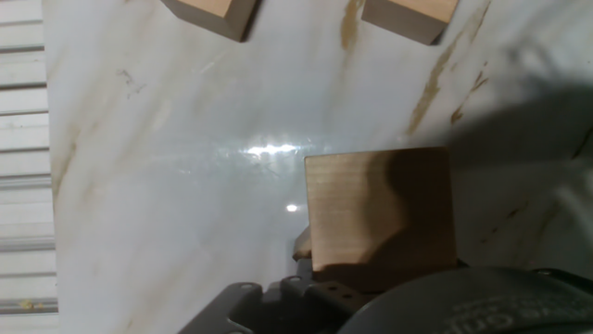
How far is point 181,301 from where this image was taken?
0.979 ft

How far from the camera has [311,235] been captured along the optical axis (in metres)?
0.180

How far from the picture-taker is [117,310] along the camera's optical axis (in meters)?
0.301

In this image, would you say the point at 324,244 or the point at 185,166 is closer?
the point at 324,244

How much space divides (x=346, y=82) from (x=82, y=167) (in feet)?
0.650

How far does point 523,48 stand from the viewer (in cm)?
28.7

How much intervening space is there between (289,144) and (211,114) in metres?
0.059

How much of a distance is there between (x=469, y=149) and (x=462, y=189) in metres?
0.028

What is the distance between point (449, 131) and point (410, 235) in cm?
13.6

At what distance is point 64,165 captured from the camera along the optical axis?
0.994 ft

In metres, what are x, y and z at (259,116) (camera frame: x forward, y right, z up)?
(0.296, -0.030, 0.037)

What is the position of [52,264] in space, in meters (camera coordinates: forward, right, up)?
(0.304, -0.180, -0.069)

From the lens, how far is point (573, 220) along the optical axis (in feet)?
0.936

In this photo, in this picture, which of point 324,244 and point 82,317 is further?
point 82,317

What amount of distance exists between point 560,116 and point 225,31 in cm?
23.3

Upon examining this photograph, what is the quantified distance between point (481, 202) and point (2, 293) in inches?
13.74

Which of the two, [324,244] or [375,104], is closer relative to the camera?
[324,244]

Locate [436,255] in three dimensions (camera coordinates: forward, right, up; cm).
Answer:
(17.7, 5.7, -3.7)

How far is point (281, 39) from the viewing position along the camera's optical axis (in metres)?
0.295

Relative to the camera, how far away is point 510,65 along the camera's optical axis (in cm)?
28.7

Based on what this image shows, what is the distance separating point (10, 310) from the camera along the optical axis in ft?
1.000
